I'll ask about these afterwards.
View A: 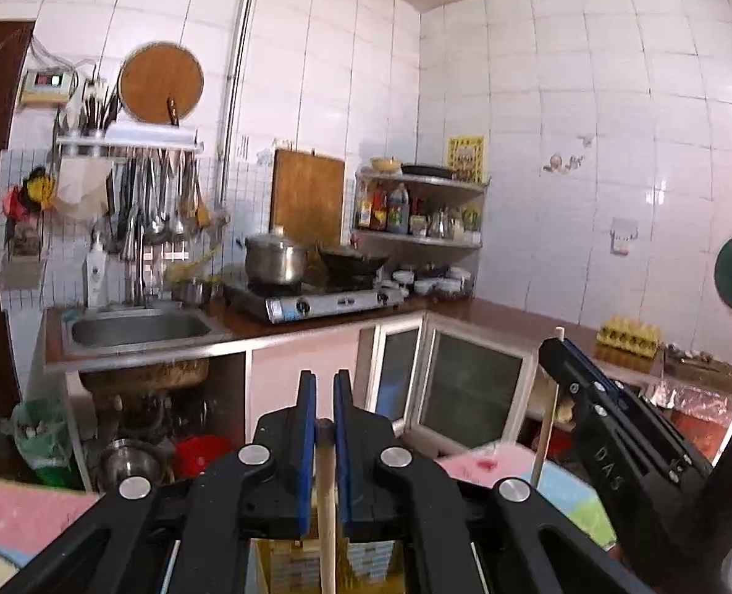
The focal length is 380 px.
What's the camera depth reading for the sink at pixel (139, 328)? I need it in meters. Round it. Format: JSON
{"value_m": 1.1}
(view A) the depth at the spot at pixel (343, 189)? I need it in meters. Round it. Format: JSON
{"value_m": 2.0}
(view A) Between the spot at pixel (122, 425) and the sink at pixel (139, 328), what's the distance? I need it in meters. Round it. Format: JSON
{"value_m": 0.5}
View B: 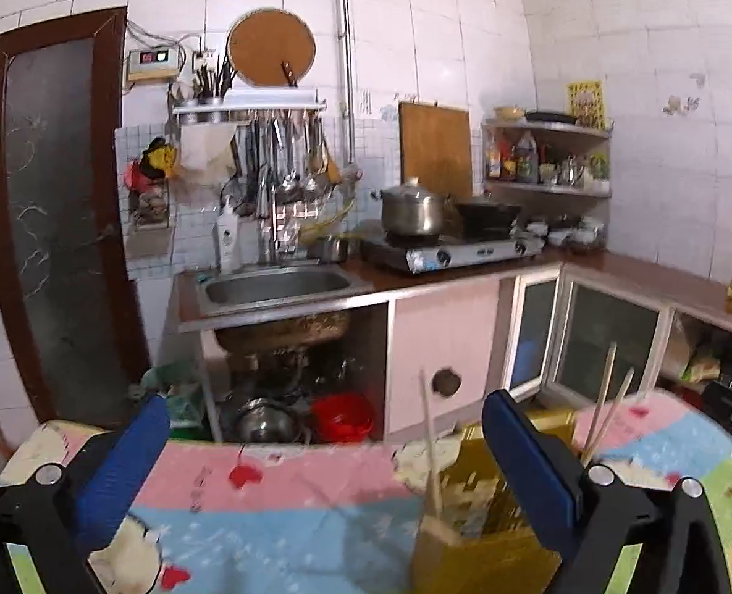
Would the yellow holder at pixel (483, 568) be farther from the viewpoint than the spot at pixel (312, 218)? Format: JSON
{"value": false}
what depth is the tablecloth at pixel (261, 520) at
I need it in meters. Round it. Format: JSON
{"value_m": 0.3}
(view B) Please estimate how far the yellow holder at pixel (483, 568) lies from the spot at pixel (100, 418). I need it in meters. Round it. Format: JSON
{"value_m": 1.8}
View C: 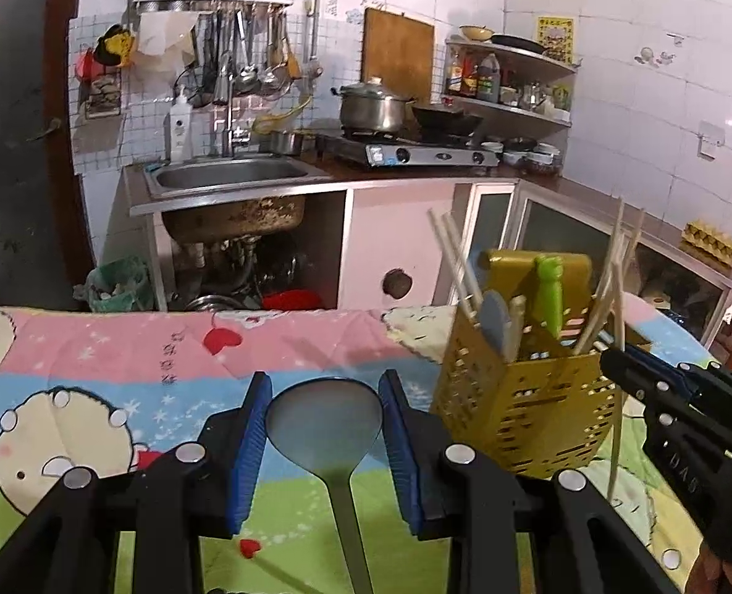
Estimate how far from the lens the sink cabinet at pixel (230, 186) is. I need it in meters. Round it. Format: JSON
{"value_m": 0.9}
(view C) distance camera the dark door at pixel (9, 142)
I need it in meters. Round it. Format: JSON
{"value_m": 0.8}
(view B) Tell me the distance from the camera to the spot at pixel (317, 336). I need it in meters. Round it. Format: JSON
{"value_m": 1.2}
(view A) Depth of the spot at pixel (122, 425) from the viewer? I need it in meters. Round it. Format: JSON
{"value_m": 1.2}
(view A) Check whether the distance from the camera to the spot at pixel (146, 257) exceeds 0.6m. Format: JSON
{"value": true}
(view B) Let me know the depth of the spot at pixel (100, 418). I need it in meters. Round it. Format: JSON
{"value_m": 1.4}
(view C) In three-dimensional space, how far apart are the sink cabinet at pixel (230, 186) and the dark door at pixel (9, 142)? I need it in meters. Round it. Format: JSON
{"value_m": 0.9}
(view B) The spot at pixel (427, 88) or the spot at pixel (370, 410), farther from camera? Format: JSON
{"value": "spot at pixel (427, 88)"}
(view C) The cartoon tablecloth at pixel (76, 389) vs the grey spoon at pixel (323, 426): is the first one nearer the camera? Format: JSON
{"value": false}
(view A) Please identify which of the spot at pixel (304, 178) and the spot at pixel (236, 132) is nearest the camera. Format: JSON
{"value": "spot at pixel (236, 132)"}
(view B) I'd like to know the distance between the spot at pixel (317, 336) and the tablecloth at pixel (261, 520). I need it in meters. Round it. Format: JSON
{"value_m": 0.8}
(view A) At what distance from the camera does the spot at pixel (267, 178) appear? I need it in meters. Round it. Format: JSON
{"value_m": 1.7}
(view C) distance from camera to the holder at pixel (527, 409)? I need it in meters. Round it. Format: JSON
{"value_m": 0.2}
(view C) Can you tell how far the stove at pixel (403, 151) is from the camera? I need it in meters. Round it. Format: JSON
{"value_m": 1.2}
